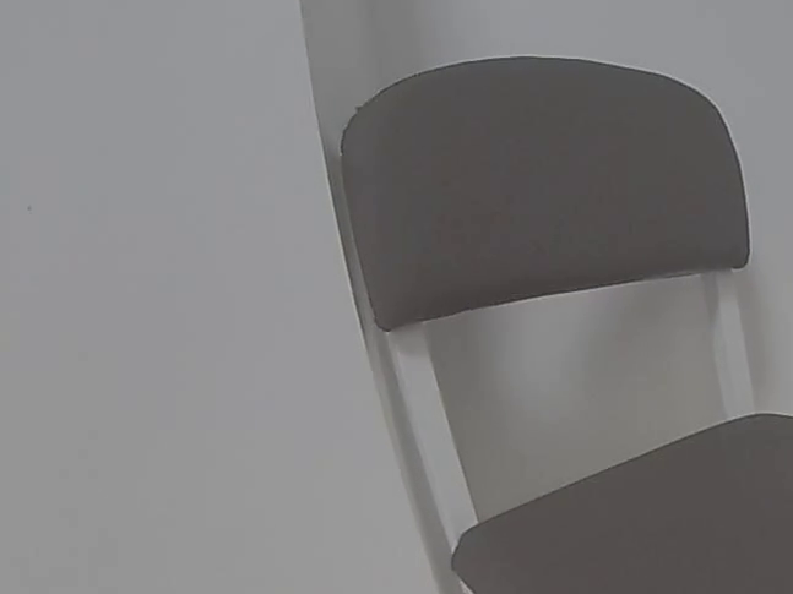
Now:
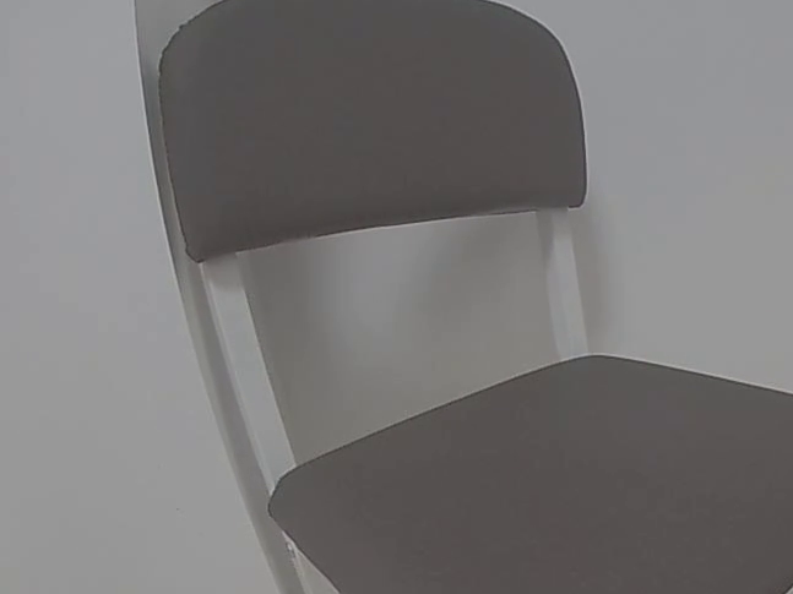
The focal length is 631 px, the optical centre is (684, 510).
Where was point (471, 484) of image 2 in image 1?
[651, 546]
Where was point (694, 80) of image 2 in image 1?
out of view
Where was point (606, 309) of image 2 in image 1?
[771, 362]
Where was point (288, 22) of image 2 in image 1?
[459, 103]
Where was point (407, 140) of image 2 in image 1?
[578, 211]
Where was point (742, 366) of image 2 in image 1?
out of view
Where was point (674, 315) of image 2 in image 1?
out of view
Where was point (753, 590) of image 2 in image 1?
out of view
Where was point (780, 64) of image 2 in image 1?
out of view
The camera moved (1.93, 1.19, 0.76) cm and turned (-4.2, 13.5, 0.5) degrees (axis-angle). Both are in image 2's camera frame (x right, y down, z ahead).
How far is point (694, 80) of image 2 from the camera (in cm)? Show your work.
Match in image 1: out of view, so can't triangulate
Depth by eye ≈ 70.7 cm
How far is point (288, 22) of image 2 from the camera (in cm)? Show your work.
Match in image 1: (459, 103)
Lens distortion: too large to triangulate
Depth by eye ≈ 34.0 cm
